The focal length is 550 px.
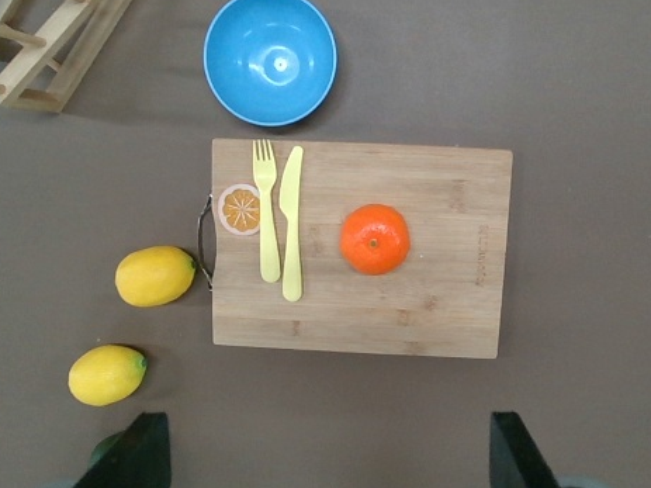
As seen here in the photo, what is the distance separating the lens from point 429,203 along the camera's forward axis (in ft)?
1.95

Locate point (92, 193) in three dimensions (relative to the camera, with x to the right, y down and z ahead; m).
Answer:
(-0.268, -0.059, 0.644)

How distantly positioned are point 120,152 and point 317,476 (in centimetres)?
44.8

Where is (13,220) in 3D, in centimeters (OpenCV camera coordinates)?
(-36.4, -2.9, 66.0)

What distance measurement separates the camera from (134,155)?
63.1 centimetres

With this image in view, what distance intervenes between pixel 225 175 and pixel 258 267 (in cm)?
11.0

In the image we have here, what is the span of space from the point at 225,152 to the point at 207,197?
0.06m

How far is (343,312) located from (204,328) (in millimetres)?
167

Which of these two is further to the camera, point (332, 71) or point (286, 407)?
point (286, 407)

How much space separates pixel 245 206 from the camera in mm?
612

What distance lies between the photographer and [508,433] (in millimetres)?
133

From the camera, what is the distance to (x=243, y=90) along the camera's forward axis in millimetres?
578

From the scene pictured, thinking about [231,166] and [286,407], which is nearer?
[231,166]

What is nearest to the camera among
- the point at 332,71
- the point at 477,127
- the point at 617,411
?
the point at 332,71

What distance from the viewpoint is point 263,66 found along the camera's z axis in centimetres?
58.2

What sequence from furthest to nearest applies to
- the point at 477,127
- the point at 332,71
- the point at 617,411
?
the point at 617,411 → the point at 477,127 → the point at 332,71

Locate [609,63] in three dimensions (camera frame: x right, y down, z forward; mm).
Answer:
(306, -194, 555)

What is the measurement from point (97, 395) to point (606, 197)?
60.8cm

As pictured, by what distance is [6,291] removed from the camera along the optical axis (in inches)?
26.67

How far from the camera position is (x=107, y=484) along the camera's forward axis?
0.398 ft

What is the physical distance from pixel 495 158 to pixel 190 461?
1.688 ft

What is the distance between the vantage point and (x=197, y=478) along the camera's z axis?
0.69m
